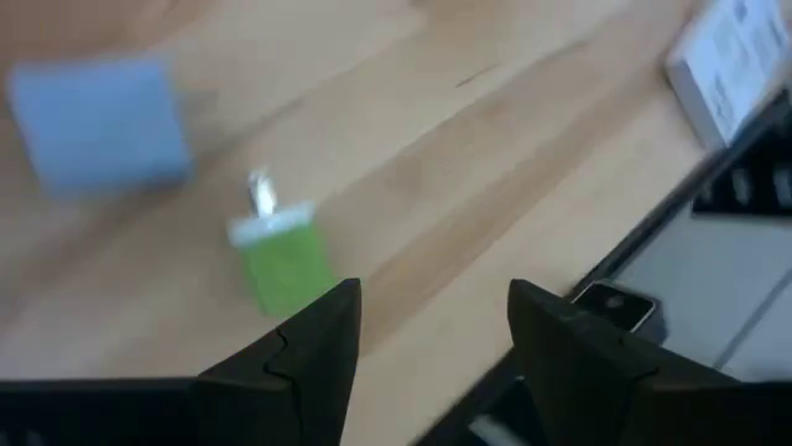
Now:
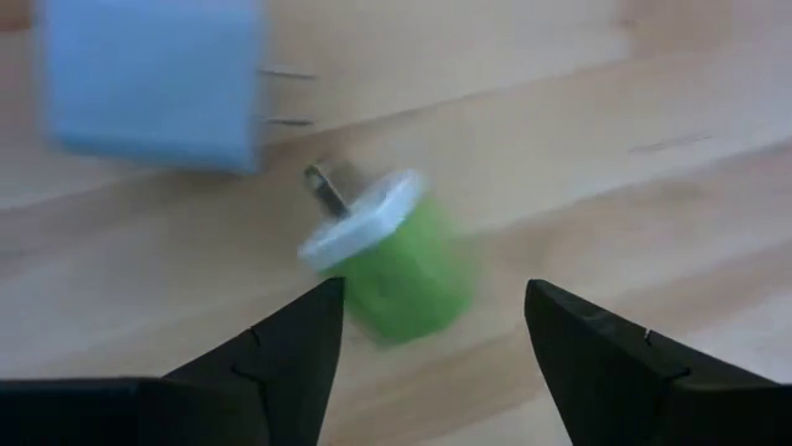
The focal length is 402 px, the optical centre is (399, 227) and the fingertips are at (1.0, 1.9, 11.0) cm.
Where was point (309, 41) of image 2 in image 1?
[200, 73]
